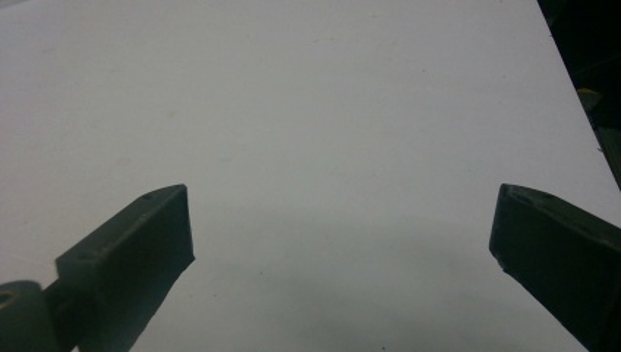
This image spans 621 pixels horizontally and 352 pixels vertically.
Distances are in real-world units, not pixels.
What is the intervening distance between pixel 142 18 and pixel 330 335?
331mm

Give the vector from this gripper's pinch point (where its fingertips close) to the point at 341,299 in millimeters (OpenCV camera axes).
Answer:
(4, 41, 14)

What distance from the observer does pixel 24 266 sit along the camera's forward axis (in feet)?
0.462

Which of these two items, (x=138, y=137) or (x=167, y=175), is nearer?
(x=167, y=175)

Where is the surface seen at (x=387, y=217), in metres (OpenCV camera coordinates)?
(0.037, 0.019, 0.149)

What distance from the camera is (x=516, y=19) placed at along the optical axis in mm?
260

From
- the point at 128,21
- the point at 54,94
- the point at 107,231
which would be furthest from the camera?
the point at 128,21

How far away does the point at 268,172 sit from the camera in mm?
170

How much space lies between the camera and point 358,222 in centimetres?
14.8

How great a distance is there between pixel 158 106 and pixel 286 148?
0.097m

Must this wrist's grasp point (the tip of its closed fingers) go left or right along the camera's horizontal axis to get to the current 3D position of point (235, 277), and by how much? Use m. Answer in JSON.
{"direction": "left", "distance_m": 0.040}

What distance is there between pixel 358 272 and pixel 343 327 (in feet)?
0.076

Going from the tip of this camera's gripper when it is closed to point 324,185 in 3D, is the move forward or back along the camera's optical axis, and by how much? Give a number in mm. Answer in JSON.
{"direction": "forward", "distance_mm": 50}

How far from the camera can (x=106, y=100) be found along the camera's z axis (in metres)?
0.217

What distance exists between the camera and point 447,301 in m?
0.124

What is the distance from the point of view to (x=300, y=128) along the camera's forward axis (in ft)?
0.623

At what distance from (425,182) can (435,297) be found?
0.058m

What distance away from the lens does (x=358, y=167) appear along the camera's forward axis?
16.9cm

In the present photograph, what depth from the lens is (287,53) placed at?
0.242 metres

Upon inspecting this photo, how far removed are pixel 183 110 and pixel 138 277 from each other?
157mm

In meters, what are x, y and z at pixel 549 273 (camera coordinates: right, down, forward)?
(0.056, 0.022, 0.073)

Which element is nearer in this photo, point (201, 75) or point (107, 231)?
point (107, 231)

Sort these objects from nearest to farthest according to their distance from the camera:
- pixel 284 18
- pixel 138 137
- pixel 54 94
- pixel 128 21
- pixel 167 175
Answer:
pixel 167 175 < pixel 138 137 < pixel 54 94 < pixel 284 18 < pixel 128 21

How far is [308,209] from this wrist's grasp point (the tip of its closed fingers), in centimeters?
4.3

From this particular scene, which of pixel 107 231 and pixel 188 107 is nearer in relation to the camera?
pixel 107 231

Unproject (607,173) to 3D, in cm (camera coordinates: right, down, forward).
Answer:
(15.1, -0.2, 16.0)

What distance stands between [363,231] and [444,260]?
1.41 inches
